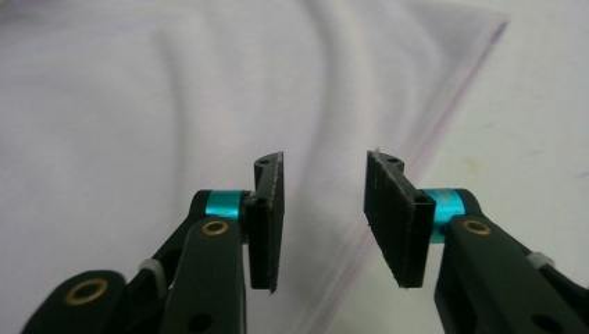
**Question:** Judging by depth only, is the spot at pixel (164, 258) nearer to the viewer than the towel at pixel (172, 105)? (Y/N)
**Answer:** Y

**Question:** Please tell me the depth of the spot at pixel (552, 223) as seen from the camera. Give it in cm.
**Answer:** approximately 13.9 cm

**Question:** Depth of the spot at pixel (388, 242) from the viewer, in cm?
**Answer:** approximately 8.6 cm

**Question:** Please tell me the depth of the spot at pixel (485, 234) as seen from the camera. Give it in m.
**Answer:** approximately 0.066 m

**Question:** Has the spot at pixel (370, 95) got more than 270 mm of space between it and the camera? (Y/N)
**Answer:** N

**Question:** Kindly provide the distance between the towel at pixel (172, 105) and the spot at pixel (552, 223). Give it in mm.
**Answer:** approximately 216 mm

